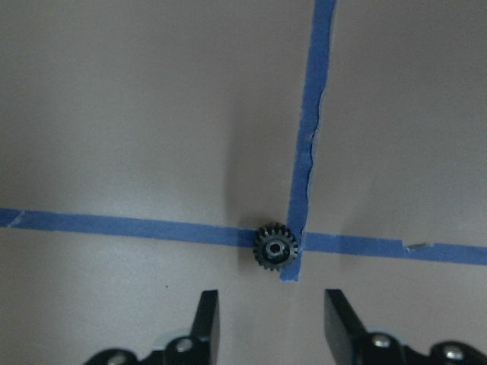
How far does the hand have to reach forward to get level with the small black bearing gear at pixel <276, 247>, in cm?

1.7cm along the approach axis.

